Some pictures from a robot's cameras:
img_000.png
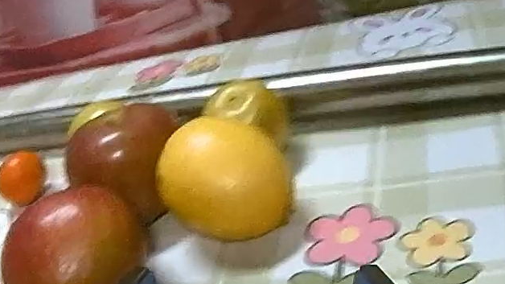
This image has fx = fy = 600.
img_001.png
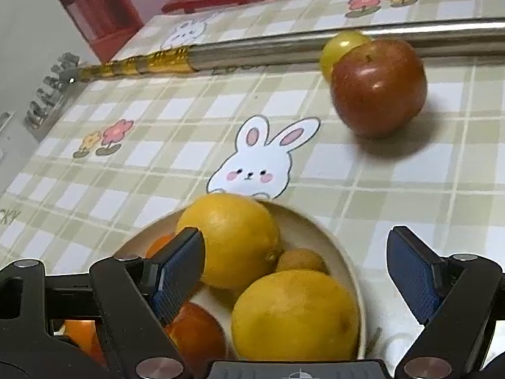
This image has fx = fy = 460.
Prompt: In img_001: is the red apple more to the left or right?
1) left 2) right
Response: 2)

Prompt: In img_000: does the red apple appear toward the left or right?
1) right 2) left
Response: 2)

